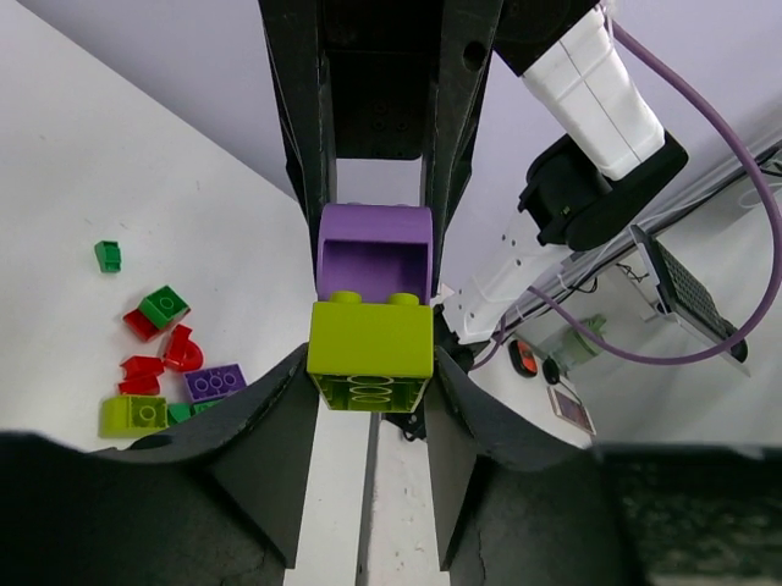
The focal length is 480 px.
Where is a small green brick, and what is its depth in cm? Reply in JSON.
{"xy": [161, 305], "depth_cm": 46.4}
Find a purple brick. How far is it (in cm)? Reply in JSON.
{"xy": [210, 383], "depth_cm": 47.2}
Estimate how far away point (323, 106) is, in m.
0.16
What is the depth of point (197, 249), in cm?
59.4
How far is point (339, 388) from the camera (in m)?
0.14
